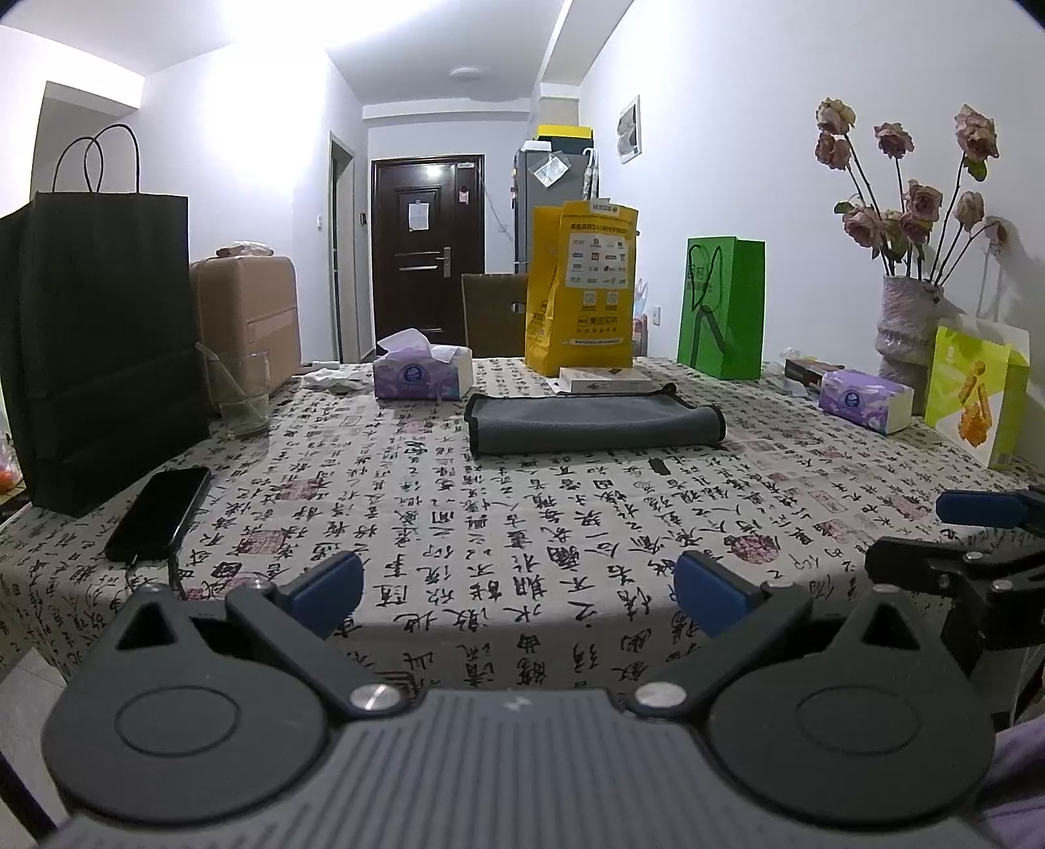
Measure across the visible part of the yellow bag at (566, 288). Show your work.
Physical span ~ 19.0 cm
Endpoints: (528, 287), (633, 291)
Span in the image = sqrt((633 - 528)**2 + (291 - 287)**2) = 105 px
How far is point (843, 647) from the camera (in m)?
0.061
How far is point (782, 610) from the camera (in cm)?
7.9
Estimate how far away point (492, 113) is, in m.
4.090
